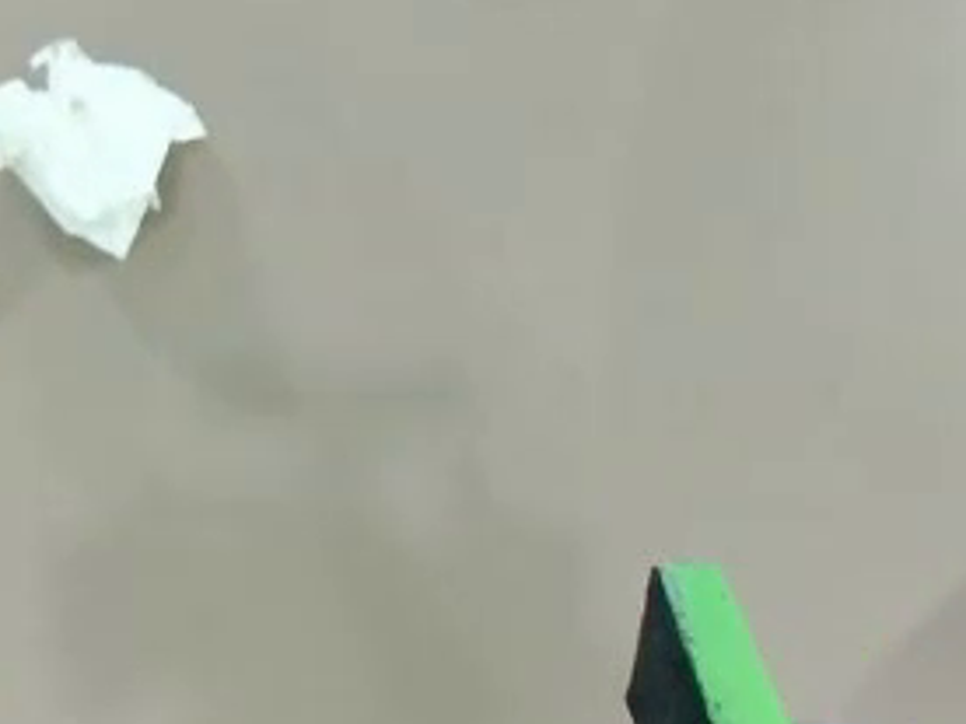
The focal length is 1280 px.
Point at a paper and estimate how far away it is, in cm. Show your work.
Pixel: (85, 134)
Endpoints: (40, 197), (124, 68)
Size in the image = sqrt((124 - 40)^2 + (197 - 68)^2) = 154 px
Real size: about 5.0 cm
Depth = focal length * real size / size in the image = 1280 * 5.0 / 154 = 41.6 cm
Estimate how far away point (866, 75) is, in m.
0.424
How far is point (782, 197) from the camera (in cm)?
41.5
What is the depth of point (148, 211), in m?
0.418
